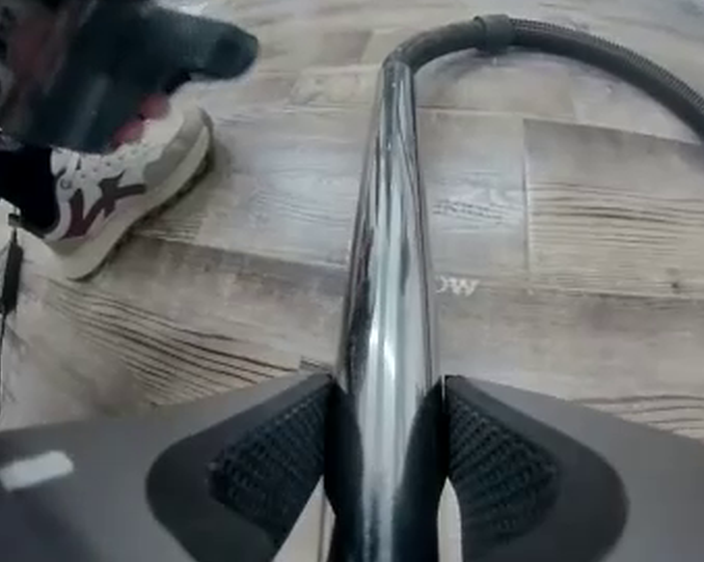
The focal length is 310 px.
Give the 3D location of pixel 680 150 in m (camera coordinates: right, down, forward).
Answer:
(0.407, -0.147, 0.246)

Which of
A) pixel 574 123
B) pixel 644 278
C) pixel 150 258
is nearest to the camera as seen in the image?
pixel 644 278

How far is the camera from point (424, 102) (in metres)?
0.344

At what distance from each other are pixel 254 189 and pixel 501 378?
324 mm

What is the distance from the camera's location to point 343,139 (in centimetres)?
35.1

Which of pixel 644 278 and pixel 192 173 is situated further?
pixel 192 173

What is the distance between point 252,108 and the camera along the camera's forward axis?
1.344 ft

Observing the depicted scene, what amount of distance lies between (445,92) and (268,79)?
27.7cm

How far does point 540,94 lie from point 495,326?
0.306 metres

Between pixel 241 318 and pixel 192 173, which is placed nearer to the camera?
pixel 241 318

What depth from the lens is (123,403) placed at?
309 mm

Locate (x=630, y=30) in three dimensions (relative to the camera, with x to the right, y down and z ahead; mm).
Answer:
(483, -425, 312)

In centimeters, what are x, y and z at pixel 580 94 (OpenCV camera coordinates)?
(29.6, -23.7, 29.9)

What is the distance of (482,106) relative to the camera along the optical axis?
1.063 feet

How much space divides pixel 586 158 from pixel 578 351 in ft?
0.703

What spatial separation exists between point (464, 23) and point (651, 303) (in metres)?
0.401

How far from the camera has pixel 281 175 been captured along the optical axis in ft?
1.162

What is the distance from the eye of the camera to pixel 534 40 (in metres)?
0.314

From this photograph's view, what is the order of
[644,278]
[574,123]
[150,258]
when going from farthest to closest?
[150,258] > [574,123] > [644,278]

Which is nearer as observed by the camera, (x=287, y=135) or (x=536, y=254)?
(x=536, y=254)

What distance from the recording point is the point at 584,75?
0.306m

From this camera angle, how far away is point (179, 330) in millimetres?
318

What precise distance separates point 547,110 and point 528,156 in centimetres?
8.5
